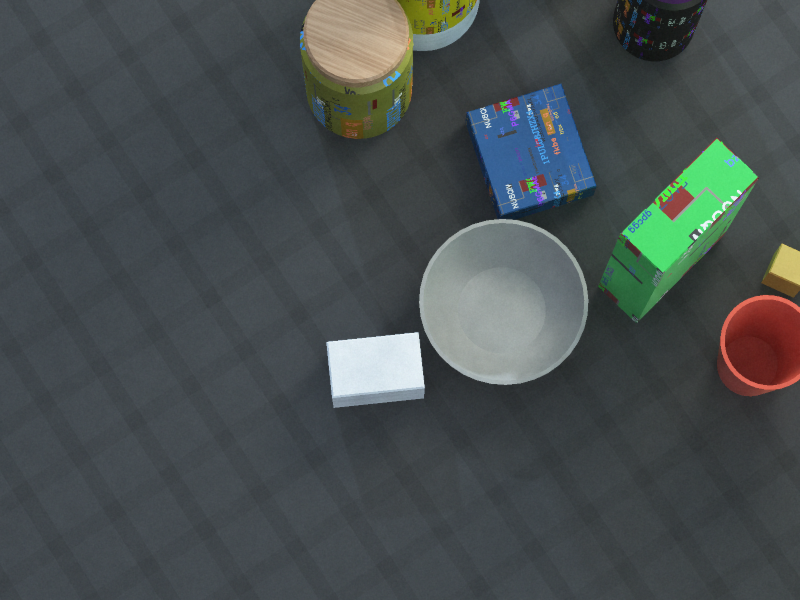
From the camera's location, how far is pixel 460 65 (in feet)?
5.715

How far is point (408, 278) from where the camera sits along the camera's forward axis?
170.9 centimetres

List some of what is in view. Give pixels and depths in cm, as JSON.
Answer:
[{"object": "cup", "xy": [760, 346], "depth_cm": 169.5}, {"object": "jar", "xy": [357, 65], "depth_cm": 159.5}]

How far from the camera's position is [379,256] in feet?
5.617

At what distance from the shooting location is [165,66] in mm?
1741

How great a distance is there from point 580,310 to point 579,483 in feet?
0.416

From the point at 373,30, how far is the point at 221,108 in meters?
0.183

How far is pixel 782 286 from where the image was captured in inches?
66.54

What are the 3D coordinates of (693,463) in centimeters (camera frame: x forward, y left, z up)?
(168.1, -21.5, -12.0)

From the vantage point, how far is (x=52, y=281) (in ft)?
5.602

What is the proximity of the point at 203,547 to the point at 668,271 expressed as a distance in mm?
398

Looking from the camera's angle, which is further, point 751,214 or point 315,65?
point 751,214

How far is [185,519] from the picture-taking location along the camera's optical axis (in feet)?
5.486

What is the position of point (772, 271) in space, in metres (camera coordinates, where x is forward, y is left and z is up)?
(1.672, -0.272, 0.021)

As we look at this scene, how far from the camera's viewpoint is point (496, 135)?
5.583ft

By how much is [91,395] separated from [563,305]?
35.5cm
